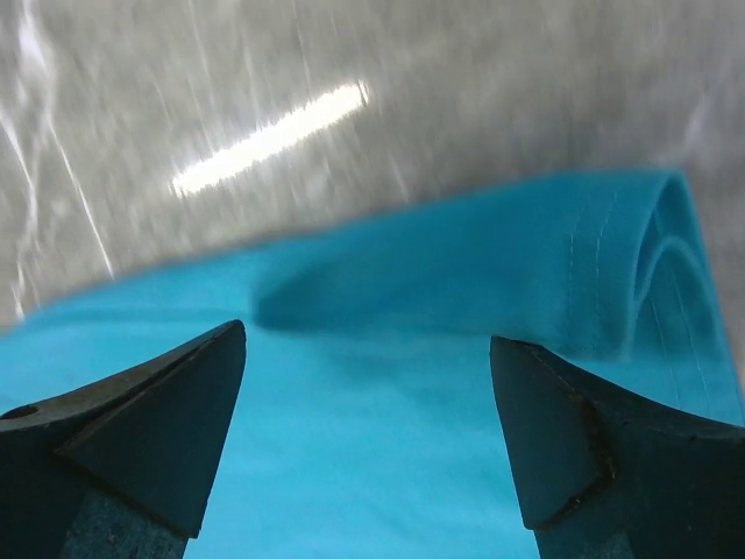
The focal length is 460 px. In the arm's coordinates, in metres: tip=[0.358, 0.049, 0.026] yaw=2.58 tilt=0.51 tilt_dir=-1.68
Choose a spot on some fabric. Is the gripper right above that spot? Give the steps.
Fabric: at (363, 453)
Where the gripper would land: (373, 320)
Gap right in the picture ≈ -0.006 m
Gap up in the picture ≈ -0.067 m
Picture right, in the arm's axes = (cos(yaw), sin(yaw)) = (cos(2.58), sin(2.58)) = (-0.846, 0.533)
Picture up, in the arm's axes = (-sin(yaw), cos(yaw)) = (-0.533, -0.846)
Move = gap right * picture right + gap up * picture up = -0.006 * (-0.846, 0.533) + (-0.067) * (-0.533, -0.846) = (0.041, 0.053) m
New position = tip + move = (0.358, 0.049) + (0.041, 0.053) = (0.399, 0.102) m
Length of the move = sqrt(0.041^2 + 0.053^2) = 0.067 m
Lined up (within 0.02 m)? 0.067 >= 0.02, so no
